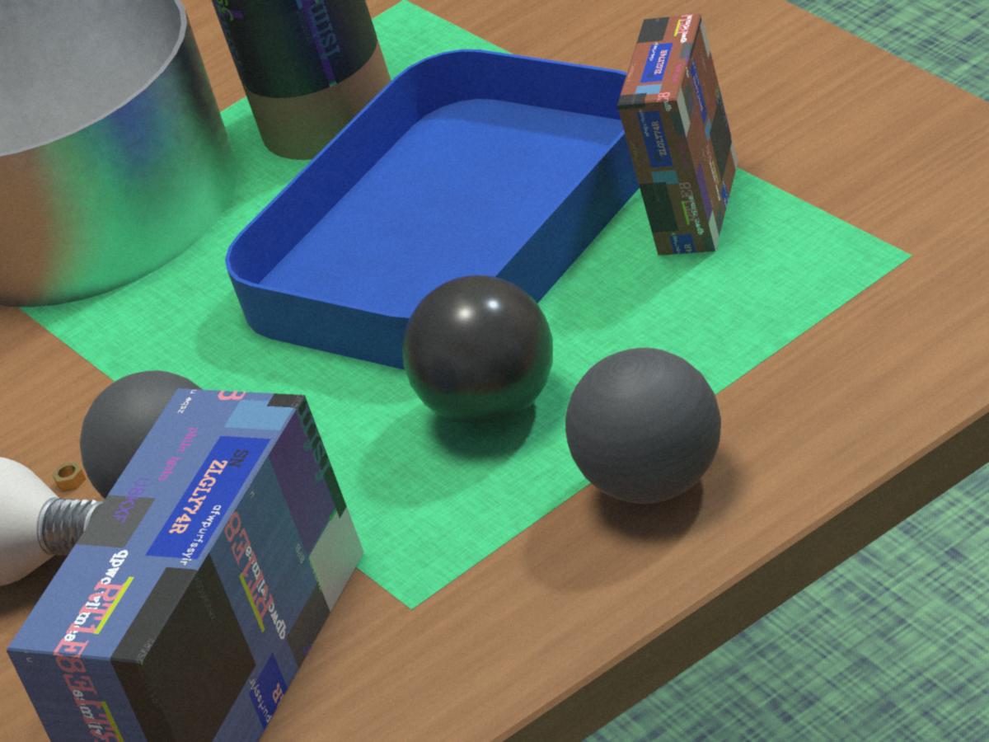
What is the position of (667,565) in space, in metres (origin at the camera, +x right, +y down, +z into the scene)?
(0.073, 0.082, 1.242)

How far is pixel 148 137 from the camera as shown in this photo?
1.481 m

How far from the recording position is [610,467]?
1240 millimetres

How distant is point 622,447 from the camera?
123.3 cm

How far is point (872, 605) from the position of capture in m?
2.259

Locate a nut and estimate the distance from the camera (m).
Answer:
(68, 476), 1.385 m

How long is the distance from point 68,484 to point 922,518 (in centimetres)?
108.1

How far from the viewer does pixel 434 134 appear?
1.543m

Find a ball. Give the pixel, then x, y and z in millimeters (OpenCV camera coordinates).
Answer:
[643,425], at (62, 23, 1231)

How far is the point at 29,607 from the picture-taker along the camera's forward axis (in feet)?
4.357

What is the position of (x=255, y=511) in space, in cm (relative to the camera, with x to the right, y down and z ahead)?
(-9.8, 5.8, 121.0)

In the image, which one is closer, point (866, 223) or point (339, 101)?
point (866, 223)

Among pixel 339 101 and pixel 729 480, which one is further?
pixel 339 101

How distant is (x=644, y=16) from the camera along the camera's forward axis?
1589mm

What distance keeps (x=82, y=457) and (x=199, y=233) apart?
0.744ft

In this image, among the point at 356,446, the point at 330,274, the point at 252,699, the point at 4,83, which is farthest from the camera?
the point at 4,83

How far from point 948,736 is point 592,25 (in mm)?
755

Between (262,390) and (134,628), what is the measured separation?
277 millimetres

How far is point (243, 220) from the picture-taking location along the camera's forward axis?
153.1 cm
